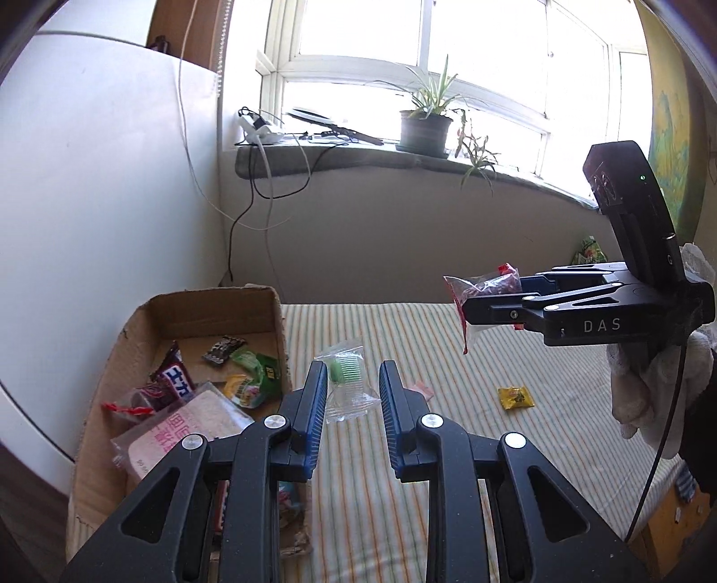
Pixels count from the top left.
**What's the depth of the spot at pixel (334,114) in this frame in centimeters? Answer in a sentence.**
Seen from the camera, the spot at pixel (334,114) lies at a depth of 113.0 centimeters.

**From where this photo was taken, how far away is the spot at pixel (206,397) in centimeters? Answer in a sentence.**
The scene depth at the spot at pixel (206,397) is 19.4 centimeters.

**The spot at pixel (469,355) vs the spot at pixel (131,324): is the first one farther from the camera? True or false?**
true

**Does the spot at pixel (291,285) appear deeper in the image than the spot at pixel (176,344)? True or false?**
true

**If I'm looking through this camera, how far away is the spot at pixel (290,126) in centimeters? Answer in a sentence.**
From where the picture was taken, the spot at pixel (290,126) is about 107.6 centimeters away.

**Tell me the distance between the spot at pixel (291,285) and the spot at pixel (469,355). Give it in centimeters. Answer in a sentence.**
The distance of the spot at pixel (291,285) from the spot at pixel (469,355) is about 49.8 centimeters.

